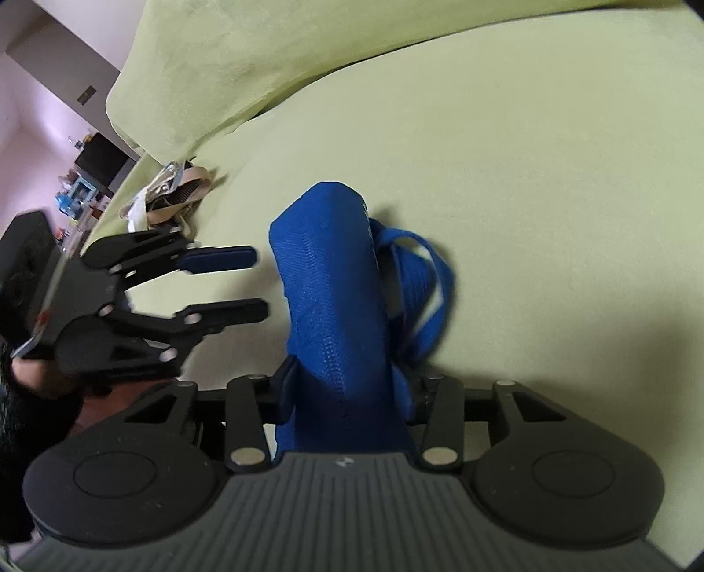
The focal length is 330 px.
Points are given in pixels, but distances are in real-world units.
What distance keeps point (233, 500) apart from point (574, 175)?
21.4cm

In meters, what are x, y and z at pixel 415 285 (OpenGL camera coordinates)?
(0.036, 0.000, -0.172)

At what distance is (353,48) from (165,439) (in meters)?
0.57

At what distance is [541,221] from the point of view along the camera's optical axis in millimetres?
156

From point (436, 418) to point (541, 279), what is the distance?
4.37 inches

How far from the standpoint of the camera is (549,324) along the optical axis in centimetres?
13.1

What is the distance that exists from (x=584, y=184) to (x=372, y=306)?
0.14m

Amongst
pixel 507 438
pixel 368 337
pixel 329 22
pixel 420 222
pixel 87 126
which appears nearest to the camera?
pixel 507 438

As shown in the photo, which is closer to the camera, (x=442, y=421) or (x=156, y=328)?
(x=442, y=421)

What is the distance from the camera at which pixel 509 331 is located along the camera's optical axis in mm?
142

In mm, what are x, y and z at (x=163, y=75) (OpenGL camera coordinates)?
(-492, 559, -637)

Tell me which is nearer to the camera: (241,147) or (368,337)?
(368,337)

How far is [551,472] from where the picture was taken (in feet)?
0.15

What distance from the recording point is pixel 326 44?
0.45 meters

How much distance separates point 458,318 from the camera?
16.3 centimetres

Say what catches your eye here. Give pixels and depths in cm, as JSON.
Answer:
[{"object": "yellow-green sofa seat", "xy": [550, 198], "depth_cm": 15.8}, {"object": "blue shopping bag", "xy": [330, 286], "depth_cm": 12.7}]

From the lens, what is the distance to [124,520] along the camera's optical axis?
3.3cm

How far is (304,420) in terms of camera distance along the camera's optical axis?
0.11 meters
